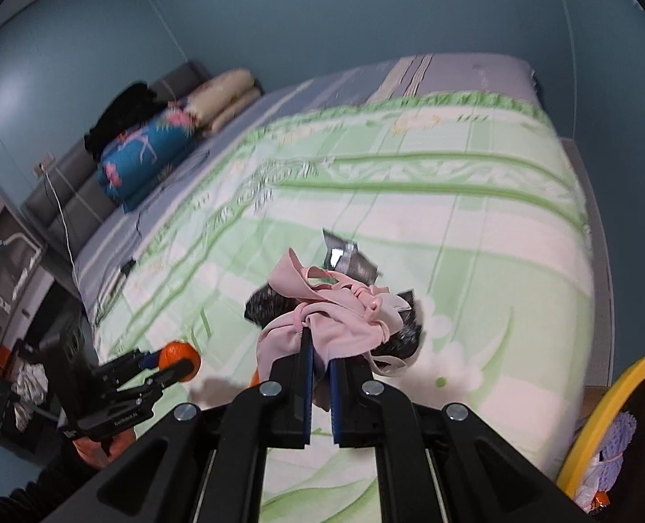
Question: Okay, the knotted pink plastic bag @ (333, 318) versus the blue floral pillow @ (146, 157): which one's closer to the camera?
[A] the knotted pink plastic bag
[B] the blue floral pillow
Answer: A

